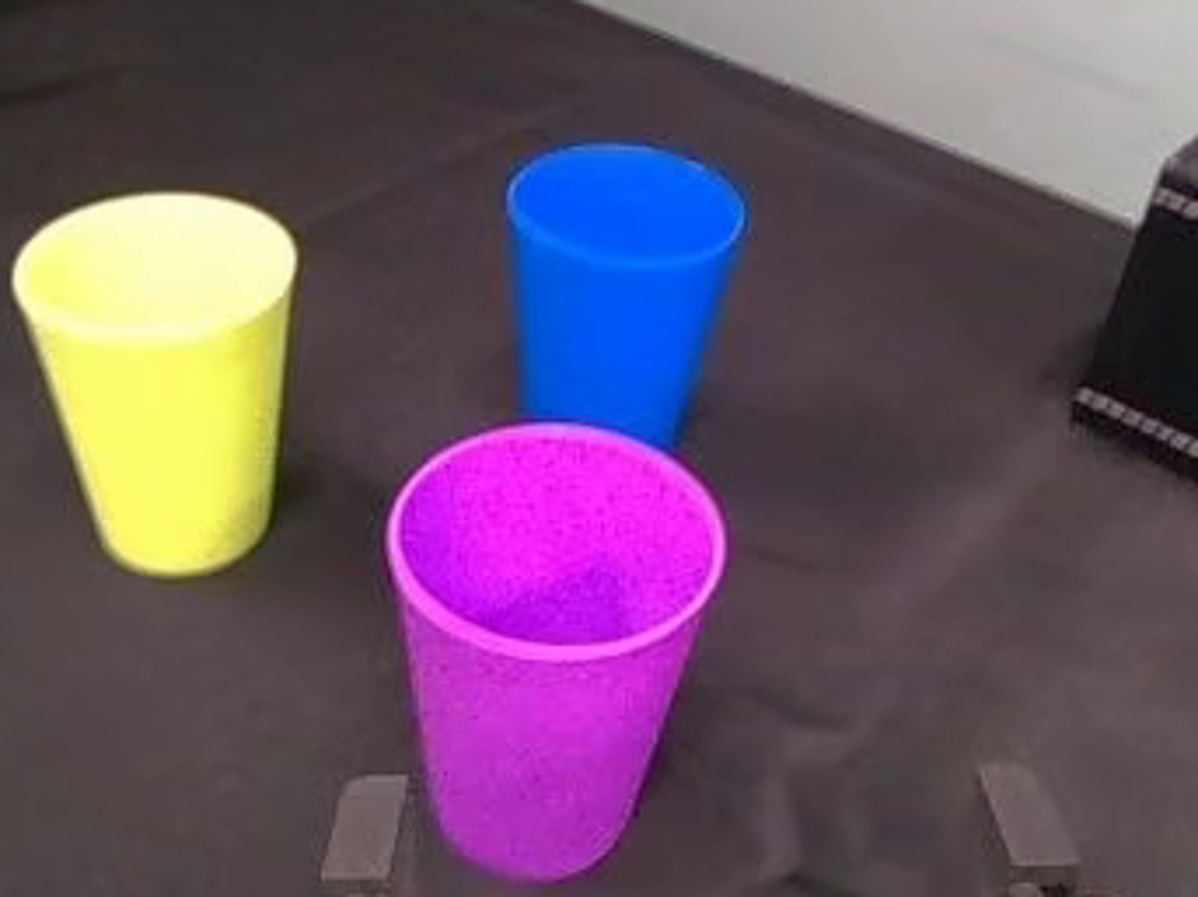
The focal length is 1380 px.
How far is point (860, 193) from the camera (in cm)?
56.3
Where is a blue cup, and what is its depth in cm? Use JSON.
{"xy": [626, 228], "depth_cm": 40.6}
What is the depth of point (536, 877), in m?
0.292
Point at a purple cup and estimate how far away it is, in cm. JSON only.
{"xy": [557, 546], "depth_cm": 30.0}
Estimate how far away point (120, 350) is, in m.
0.299
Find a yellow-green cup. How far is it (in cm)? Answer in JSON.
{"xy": [151, 298], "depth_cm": 35.4}
